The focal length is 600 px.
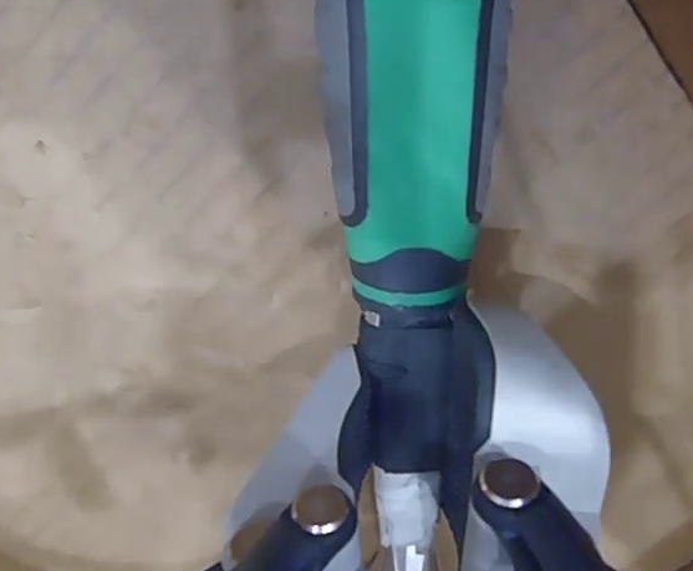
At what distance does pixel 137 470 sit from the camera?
157 mm

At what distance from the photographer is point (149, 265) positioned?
13.2cm

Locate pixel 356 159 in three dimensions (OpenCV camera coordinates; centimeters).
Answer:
(0.1, -1.7, 8.7)

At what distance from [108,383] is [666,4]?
0.449 ft

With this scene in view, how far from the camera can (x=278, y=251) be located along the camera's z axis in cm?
12.8

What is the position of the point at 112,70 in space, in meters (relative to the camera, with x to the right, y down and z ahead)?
(-0.042, -0.038, 0.115)

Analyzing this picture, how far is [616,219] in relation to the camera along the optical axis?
11.6 cm

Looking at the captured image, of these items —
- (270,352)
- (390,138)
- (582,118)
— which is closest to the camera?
(390,138)

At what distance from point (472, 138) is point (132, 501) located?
0.431 feet

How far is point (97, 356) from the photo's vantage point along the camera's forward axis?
0.143 meters

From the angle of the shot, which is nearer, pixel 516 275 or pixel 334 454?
pixel 334 454

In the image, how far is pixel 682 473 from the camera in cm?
14.1

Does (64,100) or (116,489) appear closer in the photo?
(64,100)

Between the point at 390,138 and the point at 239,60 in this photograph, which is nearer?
the point at 390,138

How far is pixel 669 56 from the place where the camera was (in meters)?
0.100

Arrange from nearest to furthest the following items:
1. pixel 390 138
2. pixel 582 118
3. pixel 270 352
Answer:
pixel 390 138, pixel 582 118, pixel 270 352

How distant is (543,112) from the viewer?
10.9 cm

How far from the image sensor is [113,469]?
0.158 meters

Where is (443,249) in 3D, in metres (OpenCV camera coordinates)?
(0.014, -0.005, 0.093)

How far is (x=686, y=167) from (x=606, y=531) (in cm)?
10.0

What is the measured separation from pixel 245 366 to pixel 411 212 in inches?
2.68

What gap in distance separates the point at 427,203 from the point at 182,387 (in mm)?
84

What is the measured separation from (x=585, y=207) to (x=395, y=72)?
0.056m
